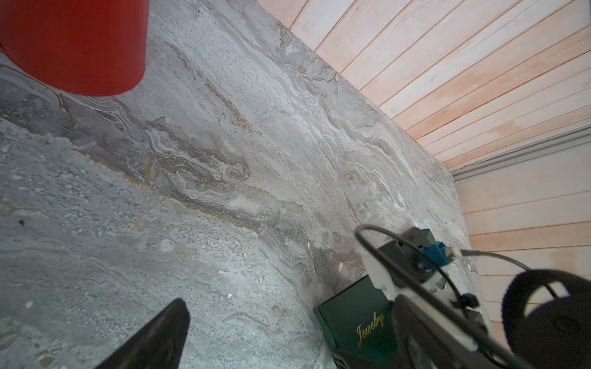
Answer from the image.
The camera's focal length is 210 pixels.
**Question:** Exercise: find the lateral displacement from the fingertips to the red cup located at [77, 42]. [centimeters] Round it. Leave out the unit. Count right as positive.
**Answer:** -14

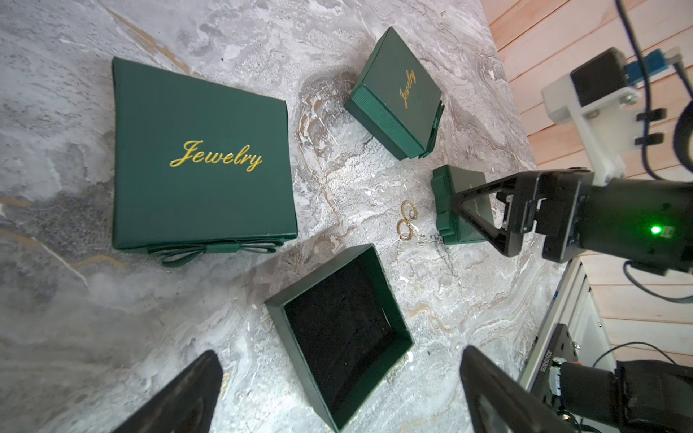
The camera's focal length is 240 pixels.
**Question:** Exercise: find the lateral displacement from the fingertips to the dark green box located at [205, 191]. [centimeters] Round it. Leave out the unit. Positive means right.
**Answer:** -7

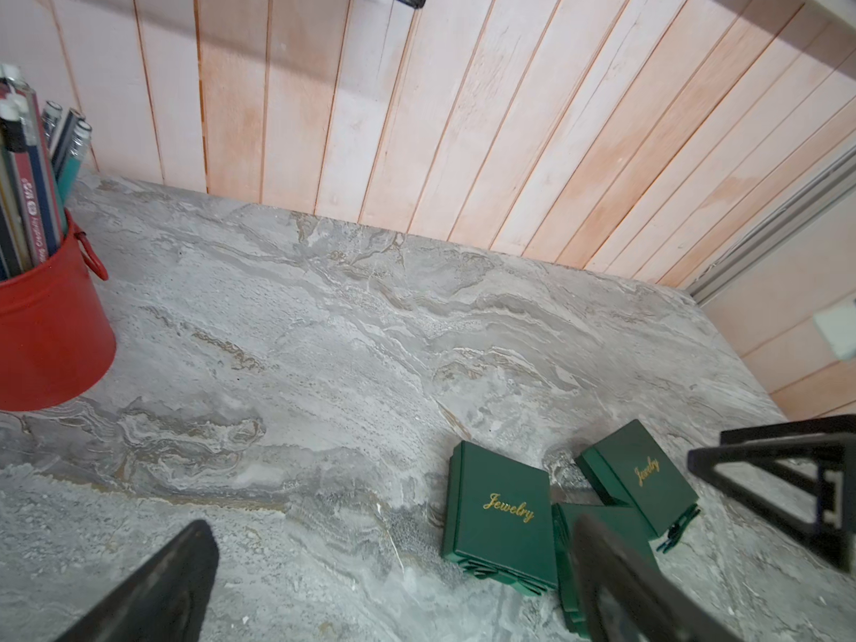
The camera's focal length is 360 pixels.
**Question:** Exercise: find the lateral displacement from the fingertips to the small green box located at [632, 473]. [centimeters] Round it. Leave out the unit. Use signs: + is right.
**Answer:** +23

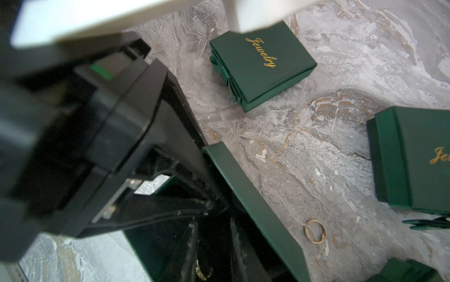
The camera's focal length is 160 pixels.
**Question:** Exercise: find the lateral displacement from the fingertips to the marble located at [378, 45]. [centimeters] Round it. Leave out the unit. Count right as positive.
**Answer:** +21

